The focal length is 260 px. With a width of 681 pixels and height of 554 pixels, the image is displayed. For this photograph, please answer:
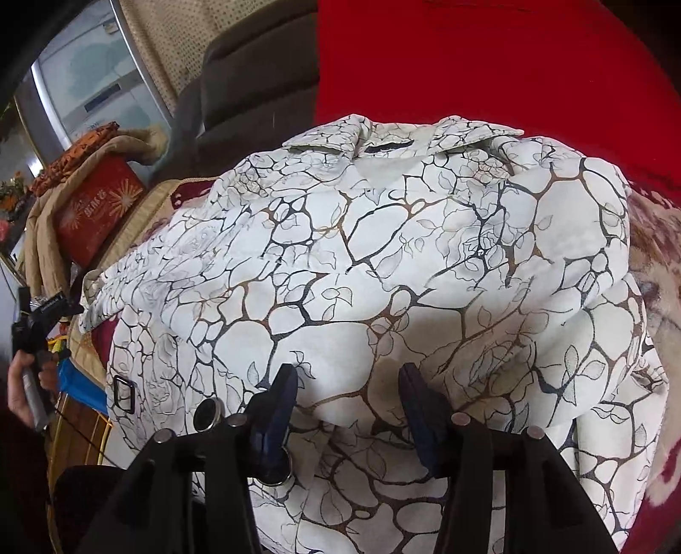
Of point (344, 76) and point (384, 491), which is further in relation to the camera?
point (344, 76)

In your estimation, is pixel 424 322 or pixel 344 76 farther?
pixel 344 76

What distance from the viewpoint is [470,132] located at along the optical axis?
19.9 cm

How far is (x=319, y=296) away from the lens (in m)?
0.167

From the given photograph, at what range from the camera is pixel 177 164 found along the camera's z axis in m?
0.612

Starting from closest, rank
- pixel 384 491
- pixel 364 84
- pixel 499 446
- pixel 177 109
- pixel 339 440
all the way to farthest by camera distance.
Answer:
1. pixel 499 446
2. pixel 384 491
3. pixel 339 440
4. pixel 364 84
5. pixel 177 109

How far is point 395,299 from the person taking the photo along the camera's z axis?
15.2 cm

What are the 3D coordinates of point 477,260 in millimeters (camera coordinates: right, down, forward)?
(84, -24, 147)

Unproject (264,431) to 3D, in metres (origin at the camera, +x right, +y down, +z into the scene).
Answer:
(-0.026, 0.043, 0.074)

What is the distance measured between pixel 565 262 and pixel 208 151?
30.74 inches

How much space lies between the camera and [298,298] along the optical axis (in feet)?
0.556

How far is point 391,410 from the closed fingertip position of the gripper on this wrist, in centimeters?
3.1

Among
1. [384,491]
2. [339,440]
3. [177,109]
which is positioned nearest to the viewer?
[384,491]

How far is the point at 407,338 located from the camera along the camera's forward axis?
13.4 cm

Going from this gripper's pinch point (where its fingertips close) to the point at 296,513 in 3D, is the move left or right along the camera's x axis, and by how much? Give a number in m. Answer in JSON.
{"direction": "left", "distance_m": 0.025}

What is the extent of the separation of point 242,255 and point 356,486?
187mm

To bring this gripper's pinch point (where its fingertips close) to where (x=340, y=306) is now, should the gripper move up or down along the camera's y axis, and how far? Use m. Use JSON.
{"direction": "up", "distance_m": 0.032}

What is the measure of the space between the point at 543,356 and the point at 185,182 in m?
0.788

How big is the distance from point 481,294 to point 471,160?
141 millimetres

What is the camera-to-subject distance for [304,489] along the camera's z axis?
0.102m

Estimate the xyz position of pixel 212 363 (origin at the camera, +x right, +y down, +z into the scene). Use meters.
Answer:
(-0.089, 0.044, 0.158)

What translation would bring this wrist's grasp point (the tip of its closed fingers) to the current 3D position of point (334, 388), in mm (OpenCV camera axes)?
(-6, 10, 0)

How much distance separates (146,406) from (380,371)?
0.652ft

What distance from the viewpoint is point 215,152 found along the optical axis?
552mm

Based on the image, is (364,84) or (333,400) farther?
(364,84)

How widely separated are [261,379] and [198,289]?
0.113 metres

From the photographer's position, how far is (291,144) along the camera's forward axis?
0.280m
